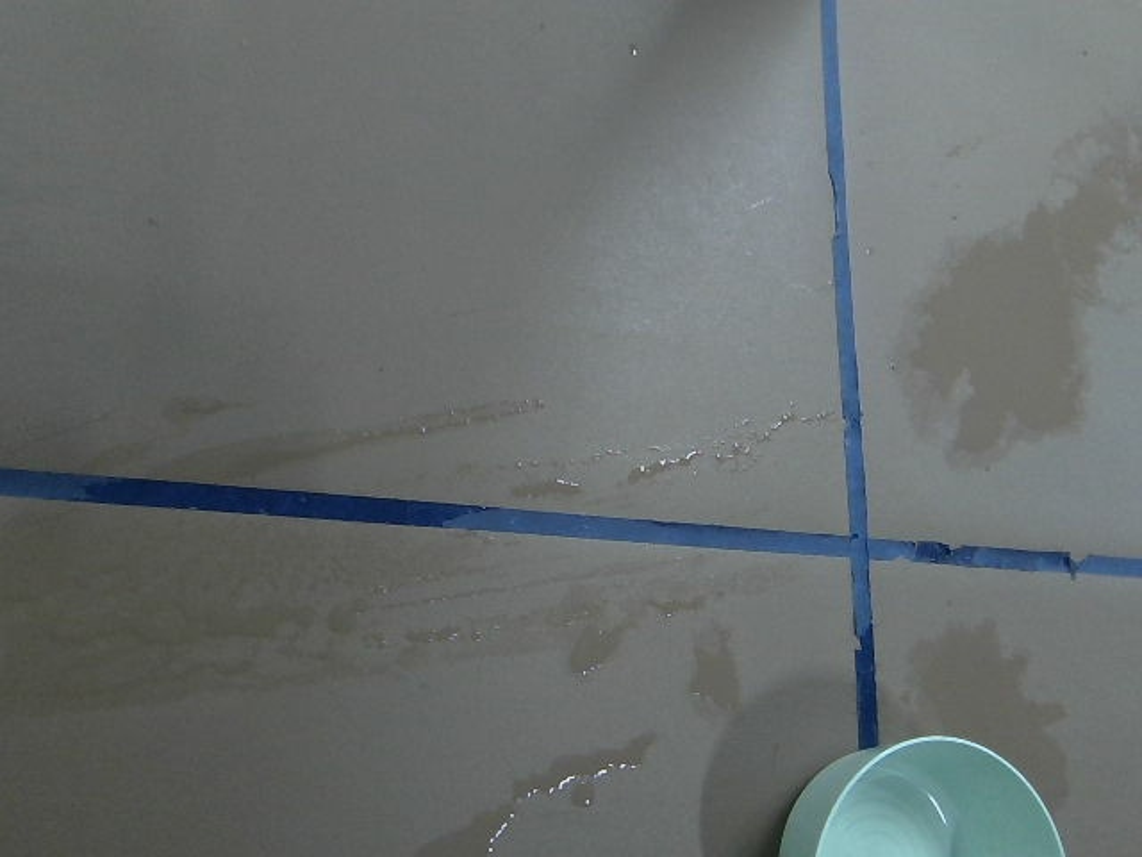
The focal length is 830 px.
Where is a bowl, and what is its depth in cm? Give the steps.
Location: (934, 795)
Edge pixels: (800, 796), (1039, 796)
Size in pixels = 1039 − 800 = 239 px
True size ≈ 9.7 cm
Distance = focal length × true size / size in pixels = 830 × 9.7 / 239 = 33.7 cm
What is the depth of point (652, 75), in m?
0.416
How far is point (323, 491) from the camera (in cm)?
32.6
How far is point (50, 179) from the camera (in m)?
0.322
